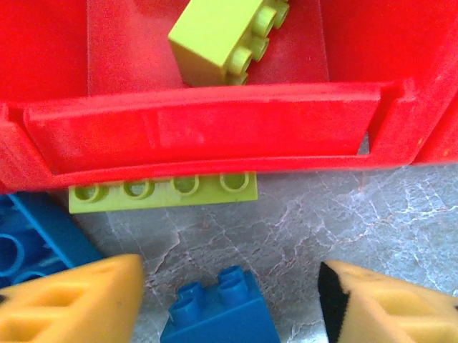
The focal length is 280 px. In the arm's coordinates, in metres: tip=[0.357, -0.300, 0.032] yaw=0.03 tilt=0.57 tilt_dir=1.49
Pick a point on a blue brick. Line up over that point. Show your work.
Blue brick: pixel (215, 319)
Going straight down, the gripper lands at: (229, 276)
Offset right in the picture ≈ -0.005 m
Offset up in the picture ≈ -0.007 m
Picture right, in the arm's axes = (cos(yaw), sin(yaw)) = (cos(0.03), sin(0.03)) = (1.000, 0.030)
Picture up, in the arm's axes = (-sin(yaw), cos(yaw)) = (-0.030, 1.000)
Move = offset right × picture right + offset up × picture up = -0.005 × (1.000, 0.030) + (-0.007) × (-0.030, 1.000) = (-0.005, -0.007) m
New position = tip + move = (0.357, -0.300) + (-0.005, -0.007) = (0.352, -0.307) m
Distance to move = √((-0.005)² + (-0.007)²) = 0.009 m
Lined up to begin with (within 0.02 m)? 0.009 < 0.02, so yes
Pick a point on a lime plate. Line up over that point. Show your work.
Lime plate: pixel (163, 191)
Going straight down, the gripper lands at: (229, 276)
Offset right in the picture ≈ -0.021 m
Offset up in the picture ≈ 0.029 m
Picture right, in the arm's axes = (cos(yaw), sin(yaw)) = (cos(0.03), sin(0.03)) = (1.000, 0.030)
Picture up, in the arm's axes = (-sin(yaw), cos(yaw)) = (-0.030, 1.000)
Move = offset right × picture right + offset up × picture up = -0.021 × (1.000, 0.030) + 0.029 × (-0.030, 1.000) = (-0.022, 0.028) m
New position = tip + move = (0.357, -0.300) + (-0.022, 0.028) = (0.335, -0.272) m
Distance to move = √((-0.022)² + 0.028²) = 0.036 m
Lined up to begin with (within 0.02 m)? 0.036 ≥ 0.02, so no
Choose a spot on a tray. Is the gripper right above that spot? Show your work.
Tray: pixel (200, 131)
Going straight down, the gripper lands at: (229, 276)
Offset right in the picture ≈ -0.008 m
Offset up in the picture ≈ 0.042 m
Picture right, in the arm's axes = (cos(yaw), sin(yaw)) = (cos(0.03), sin(0.03)) = (1.000, 0.030)
Picture up, in the arm's axes = (-sin(yaw), cos(yaw)) = (-0.030, 1.000)
Move = offset right × picture right + offset up × picture up = -0.008 × (1.000, 0.030) + 0.042 × (-0.030, 1.000) = (-0.009, 0.042) m
New position = tip + move = (0.357, -0.300) + (-0.009, 0.042) = (0.348, -0.258) m
Distance to move = √((-0.009)² + 0.042²) = 0.043 m
Lined up (within 0.02 m)? 0.043 ≥ 0.02, so no
